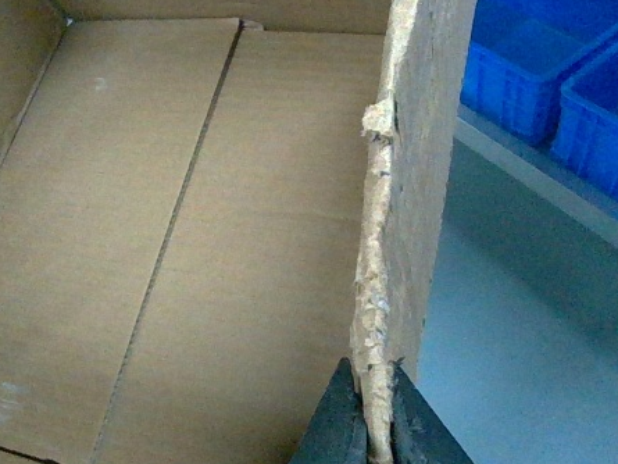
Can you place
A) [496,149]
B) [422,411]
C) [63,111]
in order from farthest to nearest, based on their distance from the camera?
1. [496,149]
2. [63,111]
3. [422,411]

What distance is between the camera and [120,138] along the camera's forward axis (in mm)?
357

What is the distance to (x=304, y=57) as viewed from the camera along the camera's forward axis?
14.11 inches

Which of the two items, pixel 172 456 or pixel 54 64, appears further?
pixel 54 64

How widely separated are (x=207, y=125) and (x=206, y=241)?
8.0cm

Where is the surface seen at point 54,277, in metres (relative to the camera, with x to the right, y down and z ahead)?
(-0.147, 0.026, 0.323)

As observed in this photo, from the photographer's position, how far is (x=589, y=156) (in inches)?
34.75

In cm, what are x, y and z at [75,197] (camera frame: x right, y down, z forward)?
(-14.3, -2.1, 34.4)

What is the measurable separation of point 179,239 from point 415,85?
0.773ft

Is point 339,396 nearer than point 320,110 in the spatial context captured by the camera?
Yes

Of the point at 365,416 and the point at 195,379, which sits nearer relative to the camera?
the point at 365,416

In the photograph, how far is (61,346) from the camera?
0.30 meters

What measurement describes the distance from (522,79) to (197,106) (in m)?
0.69

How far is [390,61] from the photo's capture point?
0.09 m

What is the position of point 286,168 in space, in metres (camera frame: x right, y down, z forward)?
(-0.013, -0.037, 0.326)

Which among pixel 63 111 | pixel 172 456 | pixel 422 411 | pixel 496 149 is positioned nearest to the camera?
pixel 422 411

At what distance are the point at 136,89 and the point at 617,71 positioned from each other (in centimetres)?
83.2

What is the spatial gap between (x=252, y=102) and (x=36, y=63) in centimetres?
16.3

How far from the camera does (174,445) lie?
0.890 ft

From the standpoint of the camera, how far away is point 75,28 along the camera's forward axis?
1.344 feet

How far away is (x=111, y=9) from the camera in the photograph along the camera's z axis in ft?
1.29

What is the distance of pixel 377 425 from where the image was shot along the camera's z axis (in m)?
0.08

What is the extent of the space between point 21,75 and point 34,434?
23.6 cm
